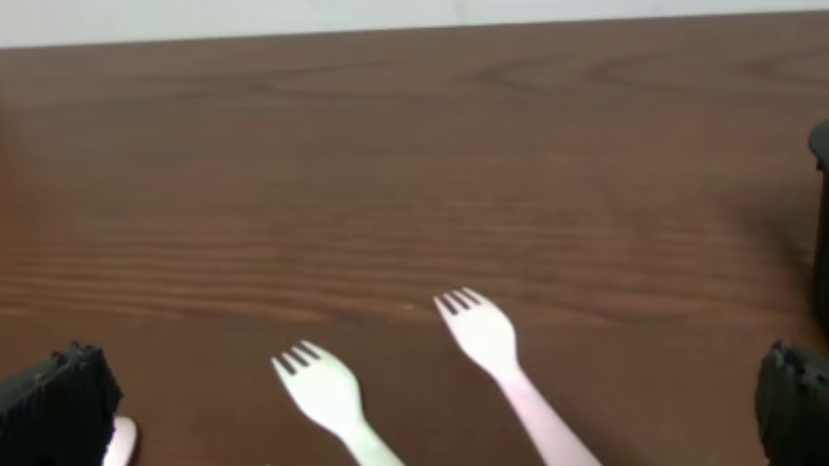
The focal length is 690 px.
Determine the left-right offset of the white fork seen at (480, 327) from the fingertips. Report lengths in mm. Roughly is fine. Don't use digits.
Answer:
Right twenty-four millimetres.
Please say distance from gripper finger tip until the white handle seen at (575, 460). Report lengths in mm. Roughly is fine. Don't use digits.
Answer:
One hundred ninety-three millimetres.
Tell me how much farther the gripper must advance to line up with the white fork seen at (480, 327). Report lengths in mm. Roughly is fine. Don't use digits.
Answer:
One hundred seventy-four millimetres.
